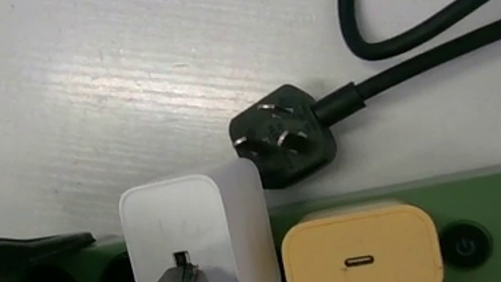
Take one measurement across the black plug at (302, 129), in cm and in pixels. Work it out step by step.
Actual size ≈ 3.4 cm
Endpoints: (277, 89), (324, 165)
Apparent size = √((324 − 277)² + (165 − 89)²) = 89 px
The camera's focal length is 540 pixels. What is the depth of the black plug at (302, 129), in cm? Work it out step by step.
Distance = focal length × actual size ÷ apparent size = 540 × 3.4 ÷ 89 = 20.6 cm
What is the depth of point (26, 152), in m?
0.27
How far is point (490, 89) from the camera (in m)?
0.21
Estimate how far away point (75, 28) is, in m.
0.26
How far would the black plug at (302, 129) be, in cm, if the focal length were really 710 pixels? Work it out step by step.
Distance = focal length × actual size ÷ apparent size = 710 × 3.4 ÷ 89 = 27.1 cm
